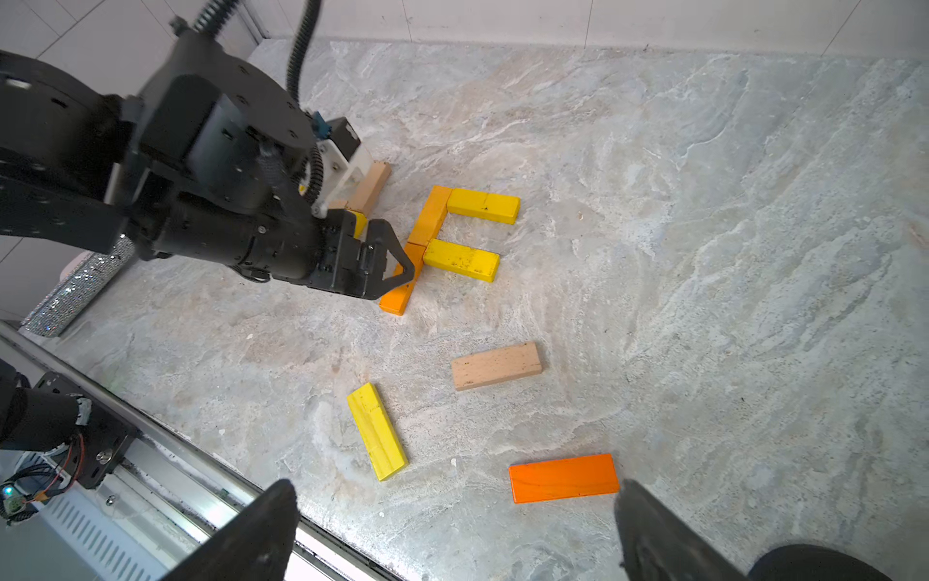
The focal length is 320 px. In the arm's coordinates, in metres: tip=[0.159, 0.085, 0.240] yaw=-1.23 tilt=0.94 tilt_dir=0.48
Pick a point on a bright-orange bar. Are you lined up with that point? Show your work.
Bright-orange bar: at (572, 477)
Spot straight below the gripper: (497, 486)
Gap right in the image ≈ 0.067 m
Gap up in the image ≈ 0.008 m
Image right, in the arm's axes = (cos(yaw), sin(yaw)) = (cos(-1.23), sin(-1.23)) = (0.334, -0.942)
Image up, in the arm's axes = (-sin(yaw), cos(yaw)) = (0.942, 0.334)
Move = gap right × image right + gap up × image up = 0.067 × (0.334, -0.942) + 0.008 × (0.942, 0.334) = (0.030, -0.060) m
New position = tip + move = (0.159, 0.085) + (0.030, -0.060) = (0.189, 0.025) m
Distance to move = √(0.030² + (-0.060)²) = 0.067 m
Lined up (within 0.02 m)? 0.067 ≥ 0.02, so no
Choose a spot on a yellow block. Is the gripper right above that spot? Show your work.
Yellow block: at (385, 452)
Spot straight below the gripper: (497, 486)
Gap right in the image ≈ -0.108 m
Gap up in the image ≈ 0.027 m
Image right, in the arm's axes = (cos(yaw), sin(yaw)) = (cos(-1.23), sin(-1.23)) = (0.334, -0.942)
Image up, in the arm's axes = (-sin(yaw), cos(yaw)) = (0.942, 0.334)
Move = gap right × image right + gap up × image up = -0.108 × (0.334, -0.942) + 0.027 × (0.942, 0.334) = (-0.011, 0.111) m
New position = tip + move = (0.159, 0.085) + (-0.011, 0.111) = (0.148, 0.196) m
Distance to move = √((-0.011)² + 0.111²) = 0.112 m
Lined up (within 0.02 m)? 0.112 ≥ 0.02, so no
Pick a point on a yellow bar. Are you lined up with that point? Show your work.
Yellow bar: at (491, 206)
Spot straight below the gripper: (497, 486)
Gap right in the image ≈ 0.009 m
Gap up in the image ≈ 0.292 m
Image right, in the arm's axes = (cos(yaw), sin(yaw)) = (cos(-1.23), sin(-1.23)) = (0.334, -0.942)
Image up, in the arm's axes = (-sin(yaw), cos(yaw)) = (0.942, 0.334)
Move = gap right × image right + gap up × image up = 0.009 × (0.334, -0.942) + 0.292 × (0.942, 0.334) = (0.278, 0.089) m
New position = tip + move = (0.159, 0.085) + (0.278, 0.089) = (0.437, 0.174) m
Distance to move = √(0.278² + 0.089²) = 0.292 m
Lined up (within 0.02 m)? 0.292 ≥ 0.02, so no
